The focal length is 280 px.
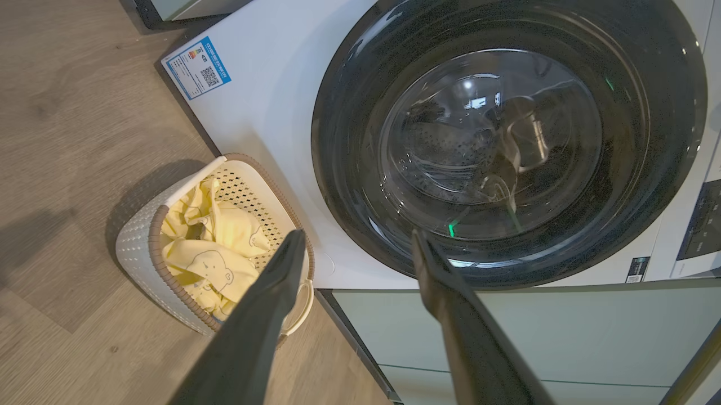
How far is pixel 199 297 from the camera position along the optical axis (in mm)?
365

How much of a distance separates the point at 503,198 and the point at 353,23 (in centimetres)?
34.8

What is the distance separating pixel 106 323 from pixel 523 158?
2.092 ft

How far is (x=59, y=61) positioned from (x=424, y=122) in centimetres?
52.0

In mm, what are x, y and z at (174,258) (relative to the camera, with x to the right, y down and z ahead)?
(-249, 84, 368)

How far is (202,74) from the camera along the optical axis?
0.447 metres

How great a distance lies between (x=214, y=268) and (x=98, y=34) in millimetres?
402

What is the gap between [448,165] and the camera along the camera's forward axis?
461 millimetres

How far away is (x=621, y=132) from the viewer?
0.332 metres

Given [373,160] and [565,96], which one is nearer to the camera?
[565,96]

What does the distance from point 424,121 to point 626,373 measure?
793mm

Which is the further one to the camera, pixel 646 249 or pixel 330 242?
pixel 330 242

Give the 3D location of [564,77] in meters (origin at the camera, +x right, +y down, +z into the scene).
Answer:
(0.248, -0.144, 0.329)

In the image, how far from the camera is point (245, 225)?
46.3cm

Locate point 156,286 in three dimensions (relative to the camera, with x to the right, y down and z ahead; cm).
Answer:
(-25.5, 11.3, 34.2)

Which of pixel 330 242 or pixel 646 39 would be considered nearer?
pixel 646 39

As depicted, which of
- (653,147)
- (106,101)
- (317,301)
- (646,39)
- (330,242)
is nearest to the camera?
(646,39)

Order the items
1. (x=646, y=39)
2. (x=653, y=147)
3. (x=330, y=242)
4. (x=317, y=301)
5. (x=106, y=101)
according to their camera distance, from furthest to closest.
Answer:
1. (x=317, y=301)
2. (x=330, y=242)
3. (x=106, y=101)
4. (x=653, y=147)
5. (x=646, y=39)

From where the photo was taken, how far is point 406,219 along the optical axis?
0.501 metres

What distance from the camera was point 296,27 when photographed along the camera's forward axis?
36.8cm

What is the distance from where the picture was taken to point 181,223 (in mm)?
433

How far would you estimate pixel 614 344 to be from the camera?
0.578 m

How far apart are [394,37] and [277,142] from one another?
265 mm
